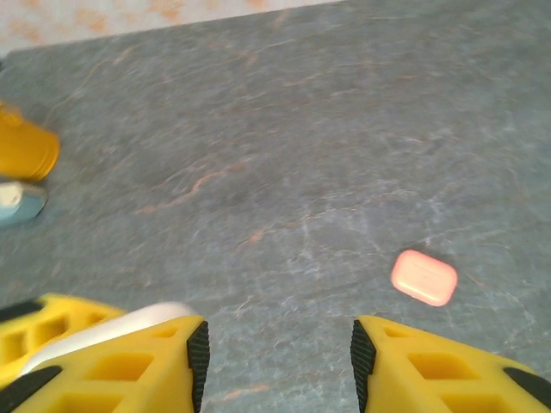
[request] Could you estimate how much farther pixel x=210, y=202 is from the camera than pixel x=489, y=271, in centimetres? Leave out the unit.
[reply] 10.4
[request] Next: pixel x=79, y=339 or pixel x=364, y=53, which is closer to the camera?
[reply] pixel x=79, y=339
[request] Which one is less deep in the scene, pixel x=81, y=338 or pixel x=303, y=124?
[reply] pixel x=81, y=338
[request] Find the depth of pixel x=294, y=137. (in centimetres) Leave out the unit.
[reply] 43.9
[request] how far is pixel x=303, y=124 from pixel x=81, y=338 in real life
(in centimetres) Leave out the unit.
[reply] 37.3
